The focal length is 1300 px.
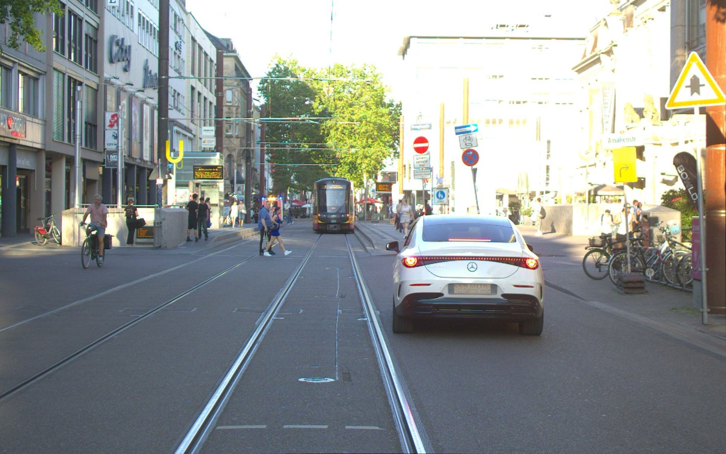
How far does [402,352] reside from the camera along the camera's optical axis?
14101 millimetres

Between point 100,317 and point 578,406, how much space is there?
30.3 feet

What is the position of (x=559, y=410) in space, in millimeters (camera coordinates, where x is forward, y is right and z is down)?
(10099, 1554, 1458)

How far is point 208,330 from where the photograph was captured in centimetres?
1619

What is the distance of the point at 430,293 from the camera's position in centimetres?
1463

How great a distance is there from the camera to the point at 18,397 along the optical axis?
35.1ft

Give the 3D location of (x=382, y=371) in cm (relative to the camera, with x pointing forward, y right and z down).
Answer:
(1227, 20, 140)

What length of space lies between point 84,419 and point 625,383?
496 cm

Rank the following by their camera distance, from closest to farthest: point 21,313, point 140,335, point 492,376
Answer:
point 492,376 < point 140,335 < point 21,313

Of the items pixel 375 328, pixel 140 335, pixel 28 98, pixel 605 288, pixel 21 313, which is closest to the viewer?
pixel 140 335

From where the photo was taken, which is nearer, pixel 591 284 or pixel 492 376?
pixel 492 376

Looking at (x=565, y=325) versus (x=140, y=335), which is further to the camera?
(x=565, y=325)

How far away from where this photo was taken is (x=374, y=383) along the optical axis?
1155 centimetres

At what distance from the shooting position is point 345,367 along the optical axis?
41.2 feet

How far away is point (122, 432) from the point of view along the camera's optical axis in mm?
8801

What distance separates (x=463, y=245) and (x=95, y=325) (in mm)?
4967

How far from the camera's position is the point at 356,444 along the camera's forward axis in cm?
852

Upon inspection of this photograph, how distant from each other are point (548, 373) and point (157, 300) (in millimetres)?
10217

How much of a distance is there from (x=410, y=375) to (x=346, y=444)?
3.44 meters

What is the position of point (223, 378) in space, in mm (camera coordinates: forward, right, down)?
(11754, -1244, 1401)

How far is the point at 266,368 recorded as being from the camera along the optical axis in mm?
12492

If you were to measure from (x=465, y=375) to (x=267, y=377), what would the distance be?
1895 mm

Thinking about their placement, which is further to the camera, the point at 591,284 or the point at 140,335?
the point at 591,284
